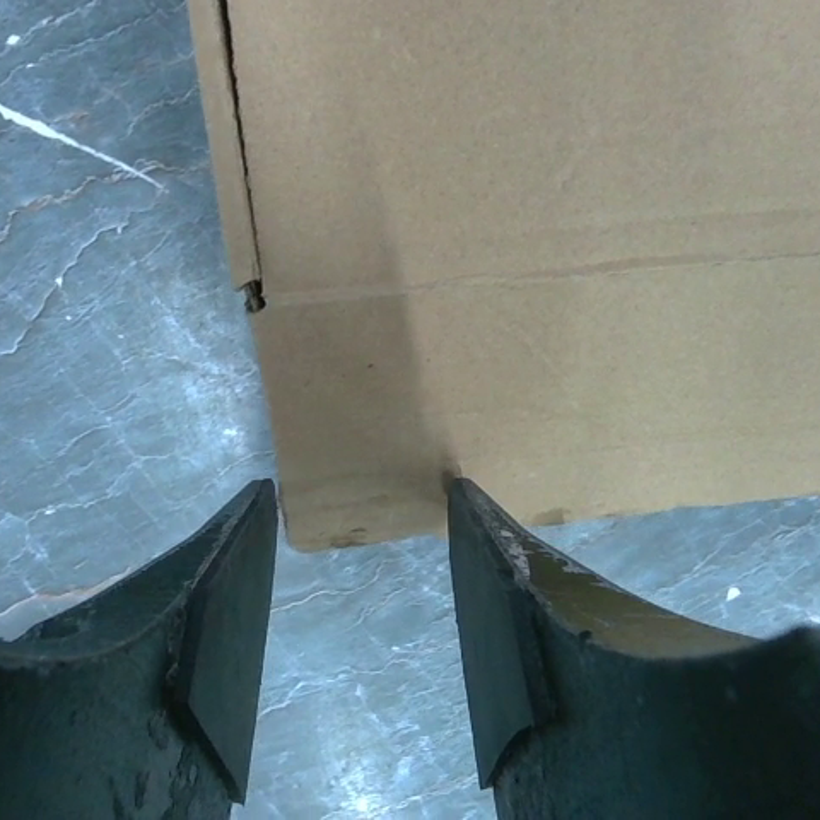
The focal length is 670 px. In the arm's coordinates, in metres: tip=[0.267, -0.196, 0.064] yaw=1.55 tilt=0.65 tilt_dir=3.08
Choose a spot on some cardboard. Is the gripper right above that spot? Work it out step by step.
Cardboard: at (576, 246)
Where the gripper would land: (353, 494)
Gap right in the image ≈ 0.047 m
Gap up in the image ≈ 0.054 m
Image right, in the arm's axes = (cos(yaw), sin(yaw)) = (cos(1.55), sin(1.55)) = (0.021, 1.000)
Image up, in the arm's axes = (-sin(yaw), cos(yaw)) = (-1.000, 0.021)
Move = gap right · image right + gap up · image up = 0.047 · (0.021, 1.000) + 0.054 · (-1.000, 0.021) = (-0.053, 0.048) m
Target = tip + move = (0.267, -0.196) + (-0.053, 0.048) = (0.214, -0.148) m
Distance to move = √((-0.053)² + 0.048²) = 0.072 m
Lined up (within 0.02 m)? 0.072 ≥ 0.02, so no
